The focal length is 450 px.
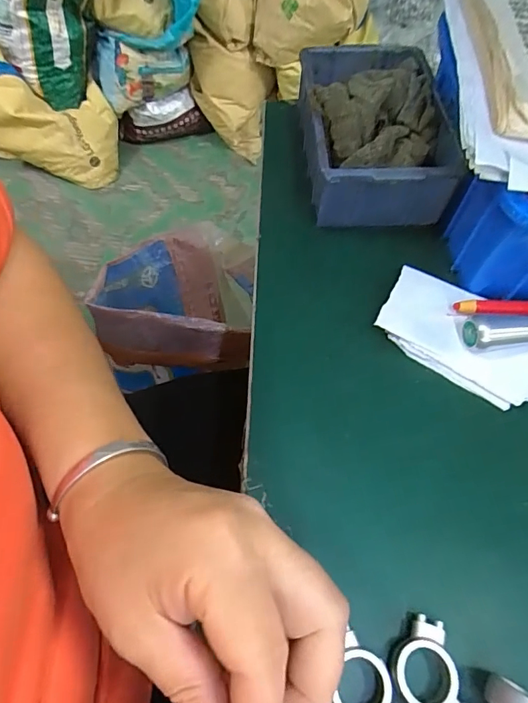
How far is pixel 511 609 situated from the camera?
0.703 ft

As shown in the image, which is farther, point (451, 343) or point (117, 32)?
point (117, 32)

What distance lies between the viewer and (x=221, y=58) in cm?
124.3

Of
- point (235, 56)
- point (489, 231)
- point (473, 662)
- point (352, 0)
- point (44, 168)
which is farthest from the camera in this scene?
point (44, 168)

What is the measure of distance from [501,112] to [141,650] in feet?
0.938

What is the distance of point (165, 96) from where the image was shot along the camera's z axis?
1349 mm

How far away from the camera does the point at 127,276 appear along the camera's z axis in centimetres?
54.8

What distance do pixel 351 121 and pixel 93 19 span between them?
53.16 inches

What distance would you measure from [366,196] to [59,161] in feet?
4.406

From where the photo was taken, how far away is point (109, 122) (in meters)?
1.330

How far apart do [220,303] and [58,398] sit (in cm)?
47.3

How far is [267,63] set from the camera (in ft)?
3.987

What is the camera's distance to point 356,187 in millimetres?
281

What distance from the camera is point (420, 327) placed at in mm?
271

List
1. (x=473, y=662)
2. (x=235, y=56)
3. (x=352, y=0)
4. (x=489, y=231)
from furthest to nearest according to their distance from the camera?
(x=235, y=56), (x=352, y=0), (x=489, y=231), (x=473, y=662)

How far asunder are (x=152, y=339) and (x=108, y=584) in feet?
1.204

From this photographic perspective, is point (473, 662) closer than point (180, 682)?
No

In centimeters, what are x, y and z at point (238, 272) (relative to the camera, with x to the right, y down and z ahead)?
(-3.7, -11.3, 63.6)

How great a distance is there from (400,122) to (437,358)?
0.533 feet

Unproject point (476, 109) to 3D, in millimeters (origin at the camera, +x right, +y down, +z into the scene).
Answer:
(112, -128, 234)

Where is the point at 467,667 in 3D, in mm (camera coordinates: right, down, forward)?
(90, 139, 201)

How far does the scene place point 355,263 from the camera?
308 mm

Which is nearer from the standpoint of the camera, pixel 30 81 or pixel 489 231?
pixel 489 231
